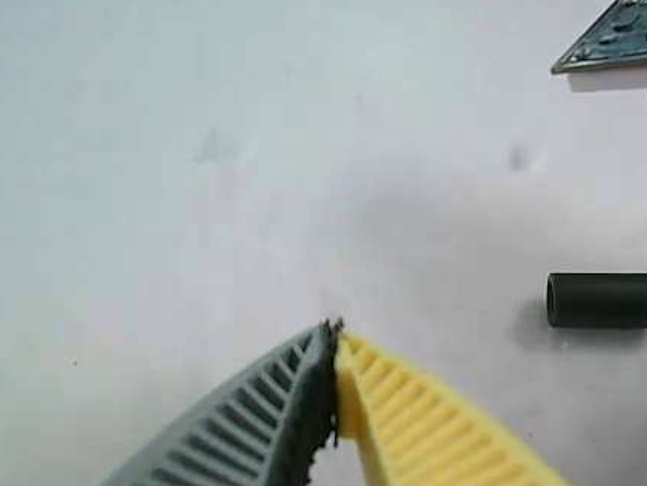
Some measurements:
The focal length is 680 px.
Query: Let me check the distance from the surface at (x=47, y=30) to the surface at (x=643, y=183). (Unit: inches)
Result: 14.5
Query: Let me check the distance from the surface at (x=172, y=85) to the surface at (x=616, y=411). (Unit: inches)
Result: 11.0
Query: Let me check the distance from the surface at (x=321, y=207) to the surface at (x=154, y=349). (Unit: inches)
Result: 3.5
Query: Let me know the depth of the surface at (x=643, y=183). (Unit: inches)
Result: 10.7
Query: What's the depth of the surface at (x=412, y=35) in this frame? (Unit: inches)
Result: 14.4
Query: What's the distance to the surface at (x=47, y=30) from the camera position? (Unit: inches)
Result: 17.4
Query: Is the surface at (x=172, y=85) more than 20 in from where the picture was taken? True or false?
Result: false
